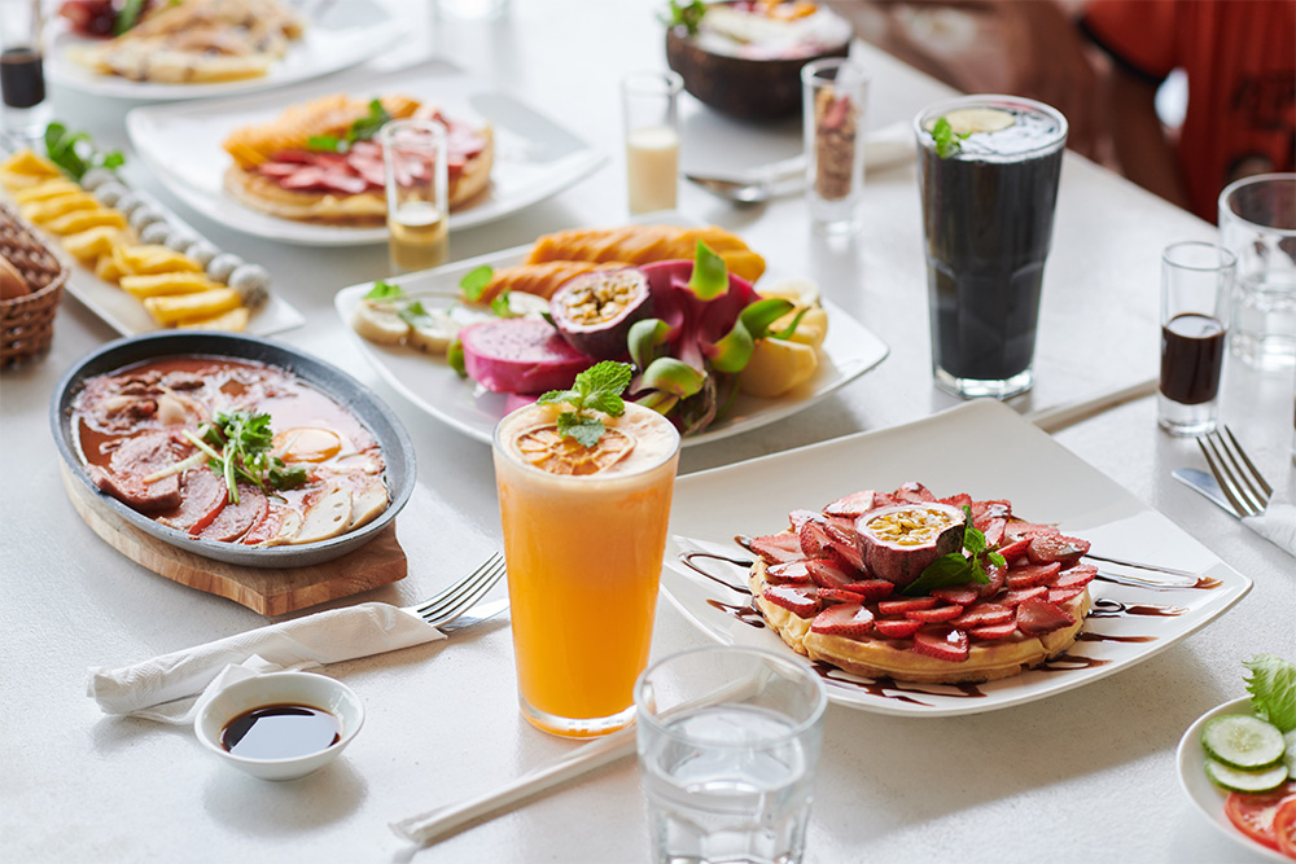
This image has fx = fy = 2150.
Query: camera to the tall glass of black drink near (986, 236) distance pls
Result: roughly 1.107 metres
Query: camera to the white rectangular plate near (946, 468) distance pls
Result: roughly 1.057 metres
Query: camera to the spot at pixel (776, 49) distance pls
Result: roughly 1.498 metres
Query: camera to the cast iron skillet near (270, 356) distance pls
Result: roughly 1.127 metres
